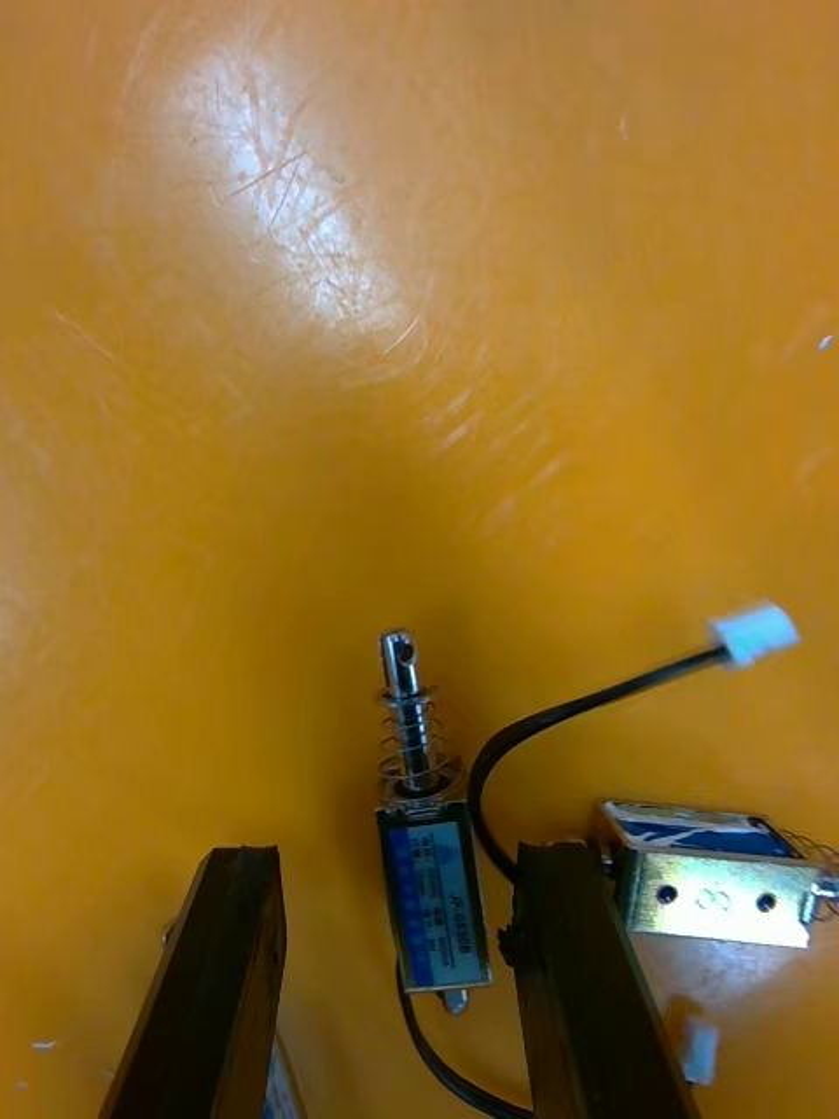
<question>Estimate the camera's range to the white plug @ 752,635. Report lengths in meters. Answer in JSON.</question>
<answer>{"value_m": 0.111}</answer>
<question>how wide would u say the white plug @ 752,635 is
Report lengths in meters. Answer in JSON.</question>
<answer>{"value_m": 0.011}</answer>
